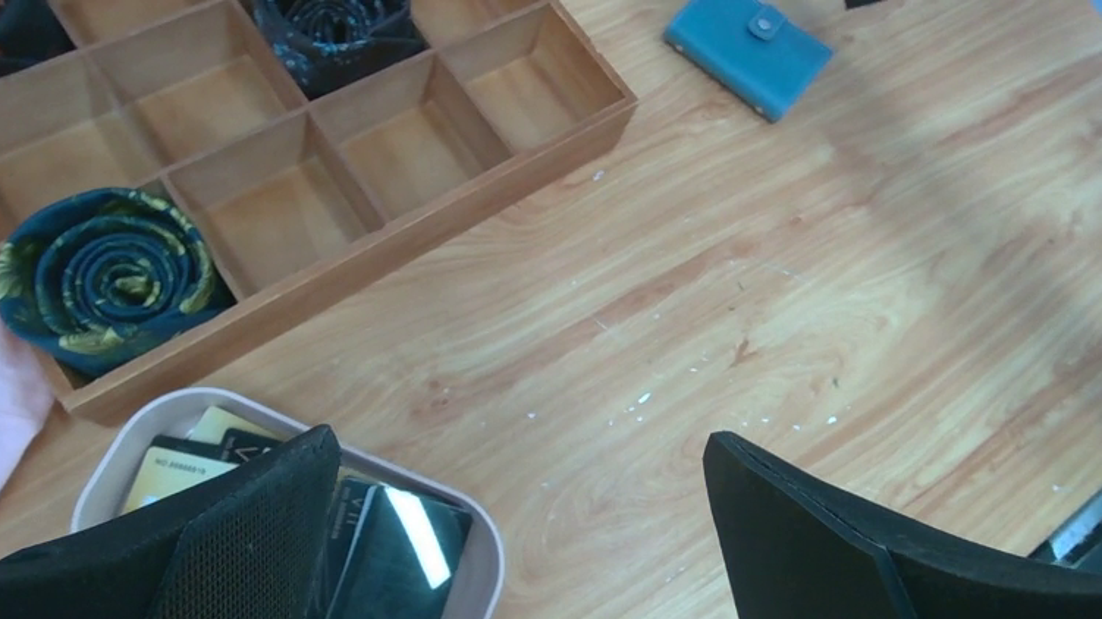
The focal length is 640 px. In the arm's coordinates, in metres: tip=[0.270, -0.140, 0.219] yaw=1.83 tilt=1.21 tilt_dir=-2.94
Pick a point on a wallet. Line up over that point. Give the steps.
Wallet: at (734, 35)
Where the gripper would land: (468, 508)
Offset right in the picture: about 0.175 m
Offset up in the picture: about 0.339 m
Picture right, in the arm's axes = (cos(yaw), sin(yaw)) = (cos(1.83), sin(1.83)) = (-0.256, 0.967)
Picture up, in the arm's axes = (-sin(yaw), cos(yaw)) = (-0.967, -0.256)
Move = offset right * picture right + offset up * picture up = 0.175 * (-0.256, 0.967) + 0.339 * (-0.967, -0.256) = (-0.373, 0.082) m
Target = tip + move = (0.270, -0.140) + (-0.373, 0.082) = (-0.103, -0.058) m
Distance to move = sqrt((-0.373)^2 + 0.082^2) = 0.382 m
Lined up before the move (within 0.02 m)? 0.382 >= 0.02, so no
